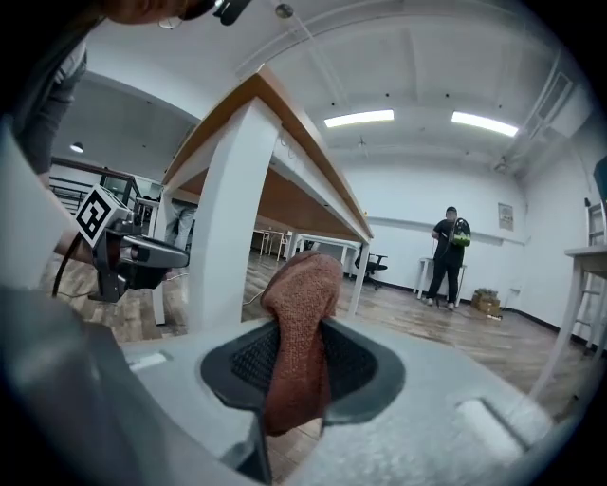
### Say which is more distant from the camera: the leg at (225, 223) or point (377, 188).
Looks like point (377, 188).

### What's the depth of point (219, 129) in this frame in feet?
Point (219, 129) sits about 0.6 feet away.

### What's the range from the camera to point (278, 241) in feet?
14.2 feet.

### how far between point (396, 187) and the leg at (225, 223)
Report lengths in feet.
About 11.5 feet.

